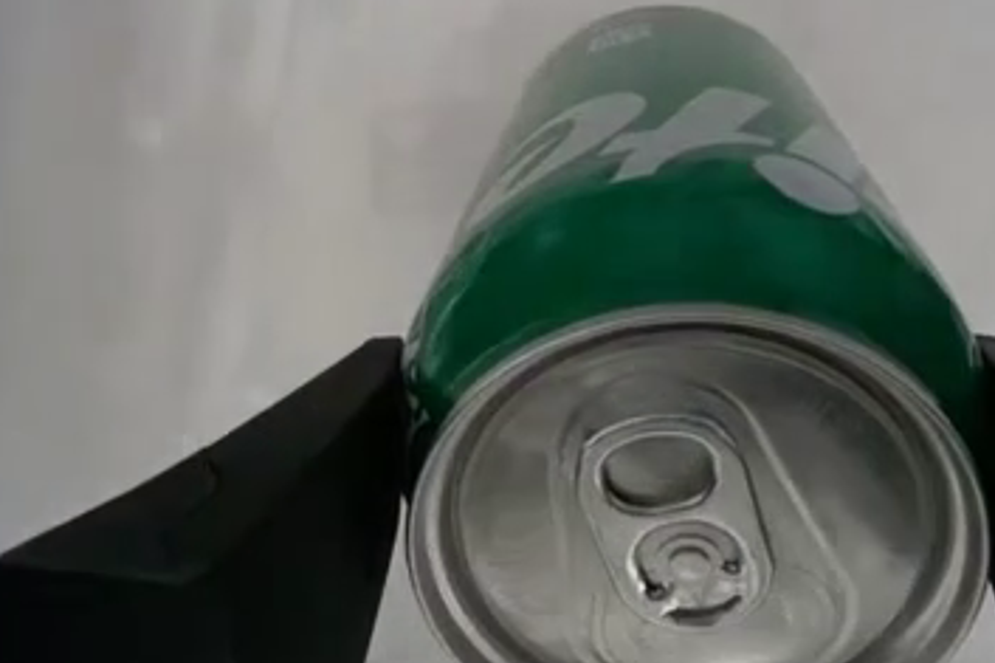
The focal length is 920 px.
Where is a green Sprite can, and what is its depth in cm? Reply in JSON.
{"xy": [697, 534], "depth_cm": 8.6}
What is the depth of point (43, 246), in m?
0.245
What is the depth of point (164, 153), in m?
0.242
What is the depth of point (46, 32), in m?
0.235
